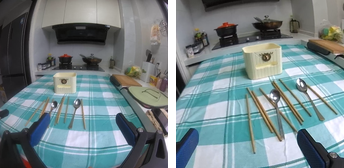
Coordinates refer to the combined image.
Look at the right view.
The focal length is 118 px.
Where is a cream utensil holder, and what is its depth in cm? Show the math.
Location: (262, 61)
Opposite edges: (244, 64), (281, 57)
Size in the image = √((281 - 244)² + (64 - 57)²) = 38 px
Actual size ≈ 16.3 cm
Distance = focal length × actual size / size in the image = 118 × 16.3 / 38 = 50.6 cm
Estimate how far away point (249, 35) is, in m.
1.29
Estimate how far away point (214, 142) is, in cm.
27.8
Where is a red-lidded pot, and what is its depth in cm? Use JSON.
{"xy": [226, 29], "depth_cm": 97.1}
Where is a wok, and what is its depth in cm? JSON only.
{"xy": [267, 23], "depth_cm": 92.1}
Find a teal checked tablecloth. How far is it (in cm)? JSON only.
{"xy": [214, 103], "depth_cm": 41.6}
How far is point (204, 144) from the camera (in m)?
0.28
